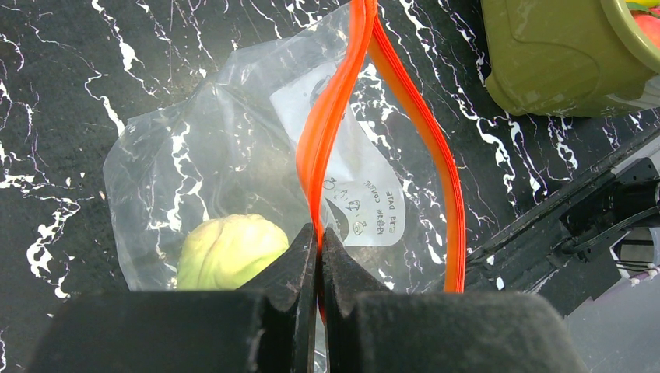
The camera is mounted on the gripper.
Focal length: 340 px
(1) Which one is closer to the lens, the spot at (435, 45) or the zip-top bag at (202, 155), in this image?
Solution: zip-top bag at (202, 155)
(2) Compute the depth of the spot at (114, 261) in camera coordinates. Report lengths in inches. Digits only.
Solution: 11.3
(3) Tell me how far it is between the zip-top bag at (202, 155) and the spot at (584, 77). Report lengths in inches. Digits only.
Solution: 14.7
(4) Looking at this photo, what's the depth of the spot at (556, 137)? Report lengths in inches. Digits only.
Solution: 17.9
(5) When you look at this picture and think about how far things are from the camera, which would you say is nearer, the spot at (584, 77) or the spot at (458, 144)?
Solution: spot at (584, 77)
